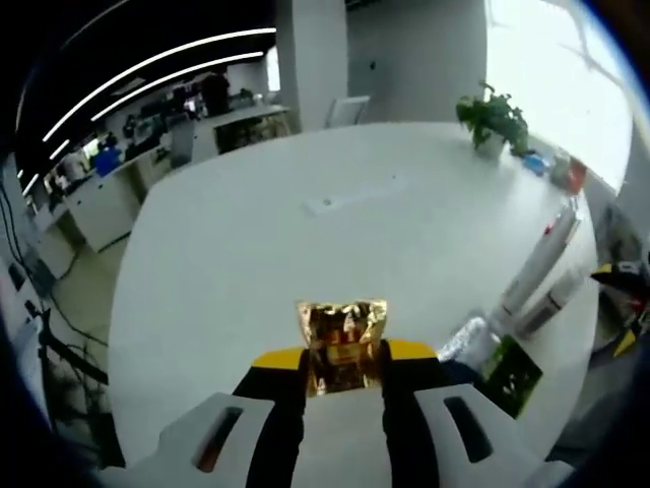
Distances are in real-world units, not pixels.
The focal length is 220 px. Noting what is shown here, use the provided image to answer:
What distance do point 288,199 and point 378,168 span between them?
0.266 metres

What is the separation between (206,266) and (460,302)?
0.385 m

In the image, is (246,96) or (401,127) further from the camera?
(246,96)

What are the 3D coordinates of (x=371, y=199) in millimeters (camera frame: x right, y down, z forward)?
(84, -88, 431)

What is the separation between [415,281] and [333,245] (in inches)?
5.36

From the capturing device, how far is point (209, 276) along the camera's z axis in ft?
0.978

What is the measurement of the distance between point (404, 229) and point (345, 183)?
196 millimetres

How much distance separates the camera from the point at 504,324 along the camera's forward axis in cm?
19.9

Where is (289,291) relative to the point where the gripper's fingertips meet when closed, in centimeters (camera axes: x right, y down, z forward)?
(-5.0, 1.3, 15.3)

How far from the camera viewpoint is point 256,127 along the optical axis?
2.686 m

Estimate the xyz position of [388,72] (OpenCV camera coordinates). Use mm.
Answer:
(815, -2369, 2243)

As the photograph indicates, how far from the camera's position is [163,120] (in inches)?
110.08

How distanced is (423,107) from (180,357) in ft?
10.107

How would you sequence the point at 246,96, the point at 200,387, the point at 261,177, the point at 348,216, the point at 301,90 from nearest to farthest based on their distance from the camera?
the point at 200,387 → the point at 348,216 → the point at 261,177 → the point at 301,90 → the point at 246,96

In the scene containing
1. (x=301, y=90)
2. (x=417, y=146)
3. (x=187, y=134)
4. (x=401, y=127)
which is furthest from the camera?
(x=301, y=90)

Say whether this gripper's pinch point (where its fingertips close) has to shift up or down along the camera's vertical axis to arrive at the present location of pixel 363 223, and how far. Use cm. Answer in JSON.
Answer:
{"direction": "up", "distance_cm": 8.5}

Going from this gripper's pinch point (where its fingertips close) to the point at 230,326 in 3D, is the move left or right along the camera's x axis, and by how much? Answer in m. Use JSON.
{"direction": "left", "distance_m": 0.123}

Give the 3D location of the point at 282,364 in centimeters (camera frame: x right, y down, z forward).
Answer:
(-2.0, 5.3, 8.2)

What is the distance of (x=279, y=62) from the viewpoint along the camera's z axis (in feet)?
6.698

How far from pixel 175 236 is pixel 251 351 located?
0.321 meters

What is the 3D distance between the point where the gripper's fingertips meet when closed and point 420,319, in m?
0.163

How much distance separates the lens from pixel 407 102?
2.327 meters

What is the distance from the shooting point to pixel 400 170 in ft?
1.789

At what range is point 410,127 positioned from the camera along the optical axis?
0.998 m

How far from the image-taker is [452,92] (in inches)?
68.93

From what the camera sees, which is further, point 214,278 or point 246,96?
point 246,96

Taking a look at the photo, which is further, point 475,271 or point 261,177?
point 261,177
